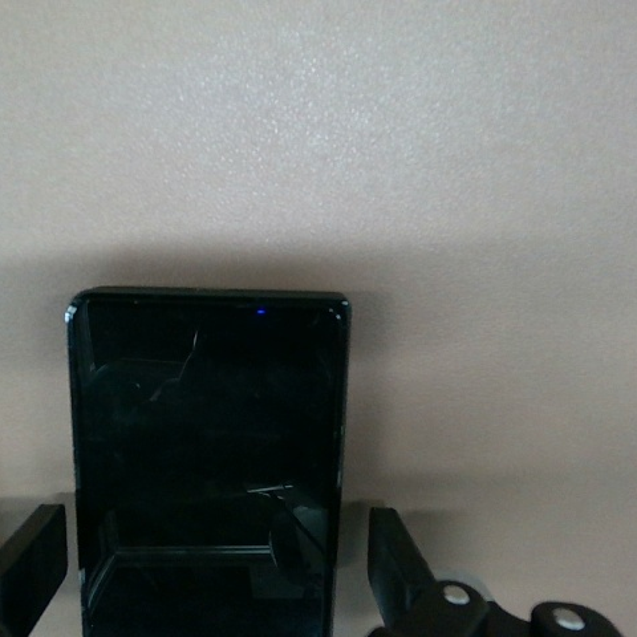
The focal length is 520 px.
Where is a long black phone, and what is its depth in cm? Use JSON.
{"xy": [209, 465], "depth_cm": 12.9}
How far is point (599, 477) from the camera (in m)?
0.14
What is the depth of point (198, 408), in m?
0.13
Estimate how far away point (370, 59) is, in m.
0.12
